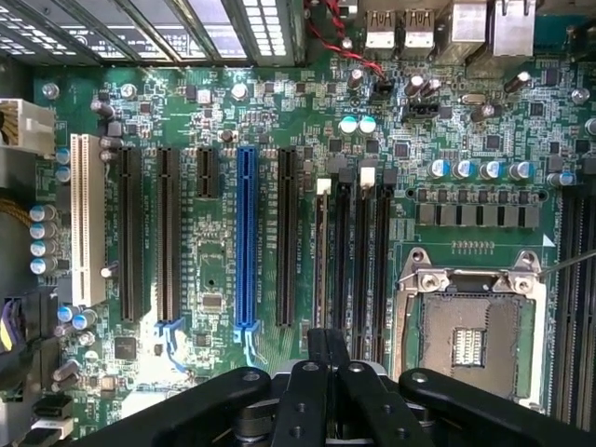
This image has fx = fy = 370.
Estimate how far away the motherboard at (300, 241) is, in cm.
19.1
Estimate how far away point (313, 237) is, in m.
0.190
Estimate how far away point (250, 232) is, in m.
0.186
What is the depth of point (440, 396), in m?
0.092
